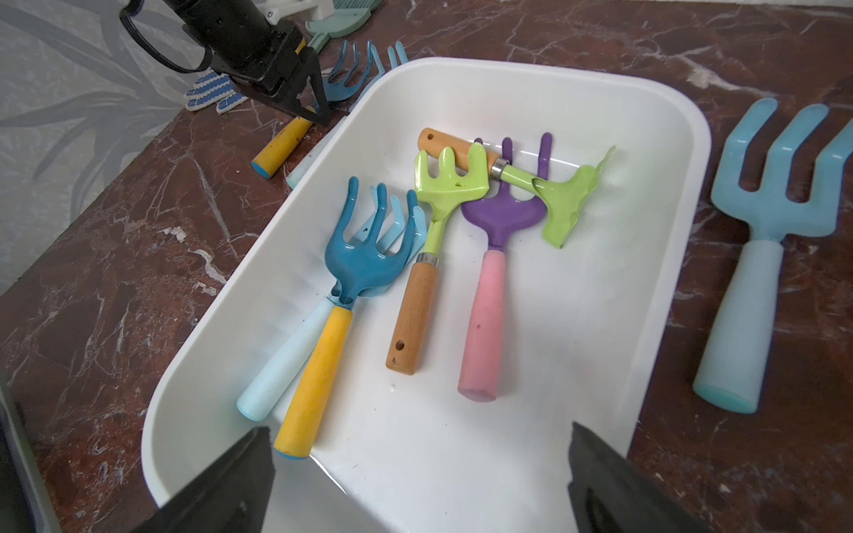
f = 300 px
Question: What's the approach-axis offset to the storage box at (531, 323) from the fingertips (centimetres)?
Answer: 11.8 cm

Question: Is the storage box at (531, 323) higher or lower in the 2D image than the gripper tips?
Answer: Higher

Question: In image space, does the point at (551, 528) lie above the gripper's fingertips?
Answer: No

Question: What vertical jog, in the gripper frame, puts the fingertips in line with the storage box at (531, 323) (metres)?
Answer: Down by 0.044 m

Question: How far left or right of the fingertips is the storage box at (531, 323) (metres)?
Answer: Right by 0.083 m

